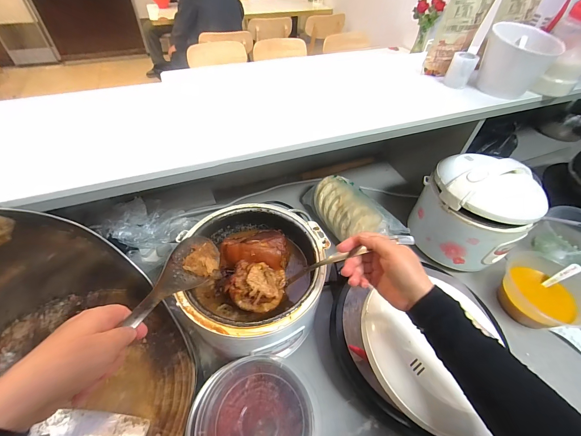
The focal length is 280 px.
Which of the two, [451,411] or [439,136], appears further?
[439,136]

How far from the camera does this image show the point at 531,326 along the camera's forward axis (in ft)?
2.02

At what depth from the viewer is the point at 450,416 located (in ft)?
1.21

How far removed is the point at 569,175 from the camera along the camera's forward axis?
0.77 metres

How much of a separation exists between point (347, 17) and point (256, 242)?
2.56 metres

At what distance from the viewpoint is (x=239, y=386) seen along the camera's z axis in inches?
18.66

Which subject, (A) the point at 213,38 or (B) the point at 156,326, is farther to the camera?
(A) the point at 213,38

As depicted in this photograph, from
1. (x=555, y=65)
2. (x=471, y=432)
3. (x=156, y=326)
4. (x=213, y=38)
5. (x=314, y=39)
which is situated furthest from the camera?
(x=314, y=39)

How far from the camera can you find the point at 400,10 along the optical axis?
1.81 meters

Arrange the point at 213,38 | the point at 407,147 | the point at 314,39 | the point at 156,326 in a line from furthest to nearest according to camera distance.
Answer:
the point at 314,39 > the point at 213,38 > the point at 407,147 > the point at 156,326

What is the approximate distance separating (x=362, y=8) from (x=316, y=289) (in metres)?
2.50

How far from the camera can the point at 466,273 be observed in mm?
696

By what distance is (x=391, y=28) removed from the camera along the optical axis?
6.358 ft

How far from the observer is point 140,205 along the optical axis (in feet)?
2.00

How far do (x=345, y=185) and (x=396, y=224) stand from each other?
190 millimetres

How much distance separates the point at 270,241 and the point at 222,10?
6.955 feet

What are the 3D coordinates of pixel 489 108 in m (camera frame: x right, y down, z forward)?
(0.430, -0.237, 0.598)

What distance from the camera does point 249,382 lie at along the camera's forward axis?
1.567 feet

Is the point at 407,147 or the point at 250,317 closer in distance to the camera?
the point at 250,317

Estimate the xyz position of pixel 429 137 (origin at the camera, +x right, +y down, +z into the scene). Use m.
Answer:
(0.374, -0.215, 0.743)

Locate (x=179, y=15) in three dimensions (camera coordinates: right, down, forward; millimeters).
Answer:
(-813, -1487, 2032)

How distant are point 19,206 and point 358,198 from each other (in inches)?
25.04

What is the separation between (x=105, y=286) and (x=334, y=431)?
0.49 m
